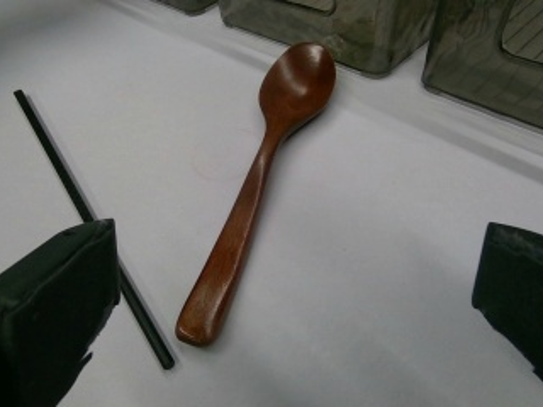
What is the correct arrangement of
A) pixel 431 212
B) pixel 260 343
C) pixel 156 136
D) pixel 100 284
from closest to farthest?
pixel 100 284 → pixel 260 343 → pixel 431 212 → pixel 156 136

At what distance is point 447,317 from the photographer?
0.130m

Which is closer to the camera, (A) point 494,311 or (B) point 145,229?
(A) point 494,311

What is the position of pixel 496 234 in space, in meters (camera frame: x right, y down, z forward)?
(0.050, 0.007, 0.084)

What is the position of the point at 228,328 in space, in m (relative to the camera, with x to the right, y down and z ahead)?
(-0.016, 0.047, 0.138)

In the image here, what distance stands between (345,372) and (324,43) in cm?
19.0

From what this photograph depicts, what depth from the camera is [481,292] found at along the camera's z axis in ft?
0.291

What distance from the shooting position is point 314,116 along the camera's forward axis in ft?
0.644

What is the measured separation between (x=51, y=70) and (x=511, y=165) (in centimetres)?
31.5

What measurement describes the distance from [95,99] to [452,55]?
0.719 feet

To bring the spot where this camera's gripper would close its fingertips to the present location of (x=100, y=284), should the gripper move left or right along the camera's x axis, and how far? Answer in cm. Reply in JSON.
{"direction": "left", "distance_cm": 4.0}

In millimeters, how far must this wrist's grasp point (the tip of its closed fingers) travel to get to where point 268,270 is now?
42

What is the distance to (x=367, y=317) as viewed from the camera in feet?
0.438

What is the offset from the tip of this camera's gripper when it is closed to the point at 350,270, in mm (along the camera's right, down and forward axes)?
(26, 18, 33)

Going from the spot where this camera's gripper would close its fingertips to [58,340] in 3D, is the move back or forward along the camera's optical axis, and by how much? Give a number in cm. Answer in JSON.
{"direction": "back", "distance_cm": 5.1}

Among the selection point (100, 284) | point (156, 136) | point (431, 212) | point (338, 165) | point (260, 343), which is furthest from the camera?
point (156, 136)

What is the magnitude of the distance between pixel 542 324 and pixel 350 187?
103 millimetres

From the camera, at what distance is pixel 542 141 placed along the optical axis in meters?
0.172

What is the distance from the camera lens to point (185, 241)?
165 mm

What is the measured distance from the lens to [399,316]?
13.3cm

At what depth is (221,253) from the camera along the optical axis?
150 millimetres

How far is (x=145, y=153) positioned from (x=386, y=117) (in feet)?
0.436

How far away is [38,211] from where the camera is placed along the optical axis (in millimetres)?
189

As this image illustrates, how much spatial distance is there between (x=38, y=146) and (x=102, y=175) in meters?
0.061

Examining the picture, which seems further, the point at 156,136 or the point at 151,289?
the point at 156,136

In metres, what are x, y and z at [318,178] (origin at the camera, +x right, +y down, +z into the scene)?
(0.022, -0.012, 0.177)

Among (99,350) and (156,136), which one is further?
(156,136)
